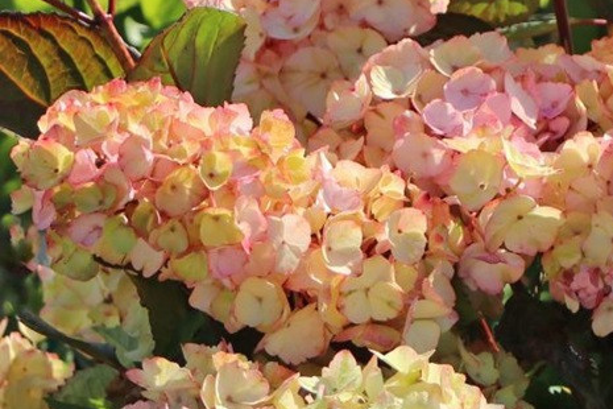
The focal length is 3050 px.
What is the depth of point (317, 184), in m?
0.963
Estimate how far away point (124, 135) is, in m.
0.959
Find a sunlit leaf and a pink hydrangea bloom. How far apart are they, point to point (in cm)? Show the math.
Sunlit leaf: pixel (197, 54), depth ≈ 103.9 cm
Pink hydrangea bloom: pixel (241, 220), depth ≈ 94.8 cm
Gap in the image plane ≈ 6.2 cm
Depth gap = 103.9 − 94.8 = 9.1 cm
Straight-line distance = √(gap in the image plane² + depth gap²) = √(6.2² + 9.1²) = 11.0 cm
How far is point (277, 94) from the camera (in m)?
1.089
